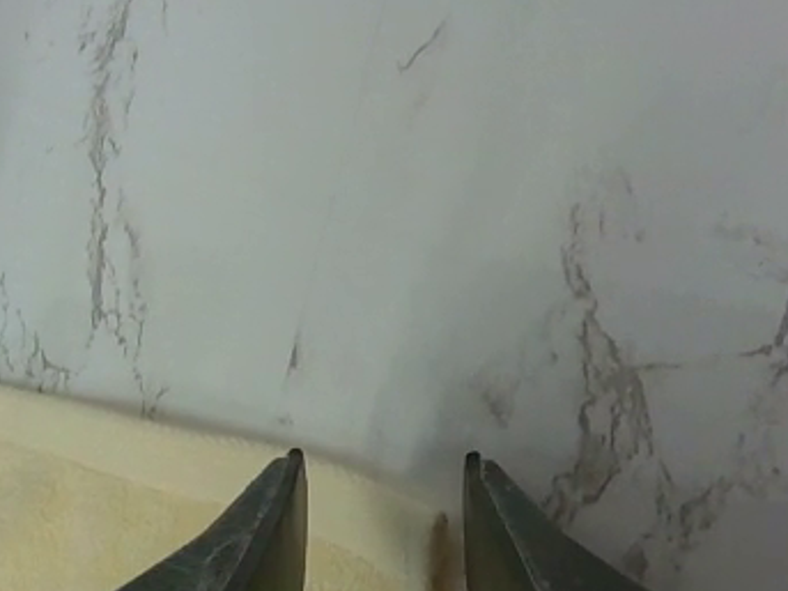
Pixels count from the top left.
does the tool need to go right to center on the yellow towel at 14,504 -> nope
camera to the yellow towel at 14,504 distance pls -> 24.8 centimetres
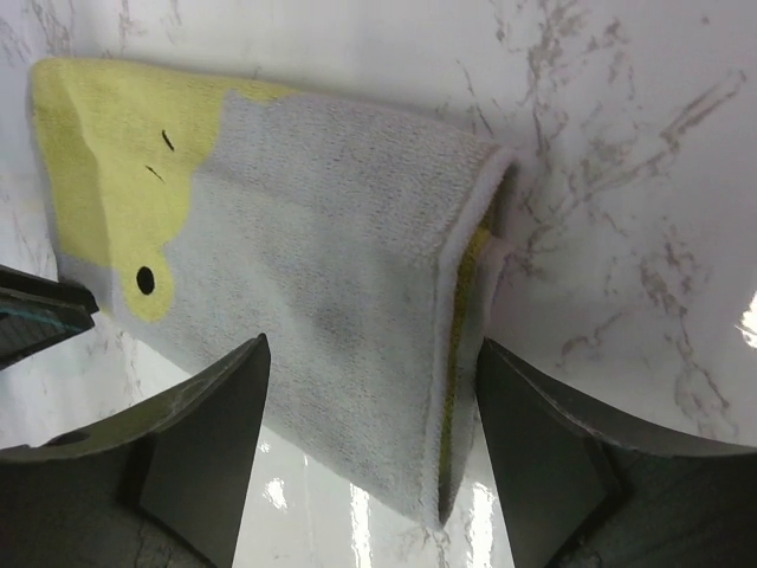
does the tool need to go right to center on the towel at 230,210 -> nope
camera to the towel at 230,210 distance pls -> 17.5 centimetres
